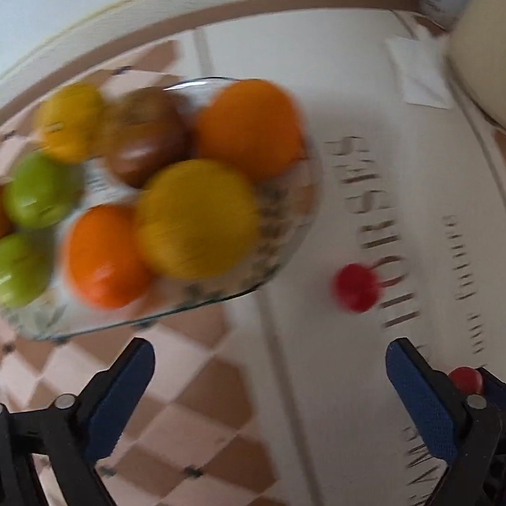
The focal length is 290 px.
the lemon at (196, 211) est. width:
5.7 cm
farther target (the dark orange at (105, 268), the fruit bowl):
the fruit bowl
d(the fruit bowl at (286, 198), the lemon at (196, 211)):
6.7 cm
